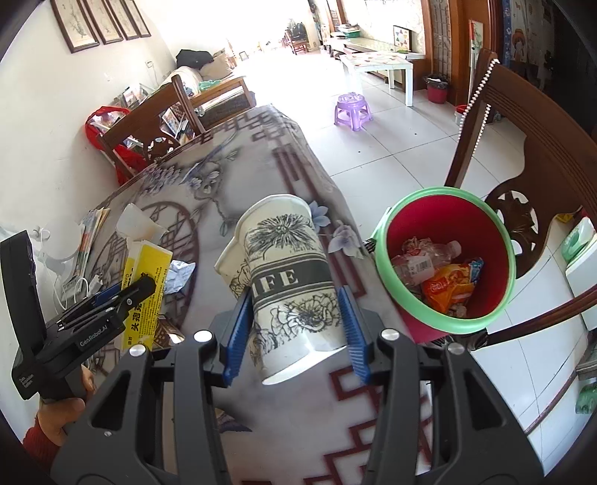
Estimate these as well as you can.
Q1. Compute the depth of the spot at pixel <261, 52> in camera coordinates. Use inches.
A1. Roughly 158.9 in.

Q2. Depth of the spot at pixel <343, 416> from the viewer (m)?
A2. I'd estimate 0.188 m.

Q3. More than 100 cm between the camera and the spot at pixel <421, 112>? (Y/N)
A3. Y

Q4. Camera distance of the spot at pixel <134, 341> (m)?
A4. Approximately 0.163 m.

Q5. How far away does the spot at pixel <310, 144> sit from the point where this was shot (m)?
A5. Close to 1.682 m.

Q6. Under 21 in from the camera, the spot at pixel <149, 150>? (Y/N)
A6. N

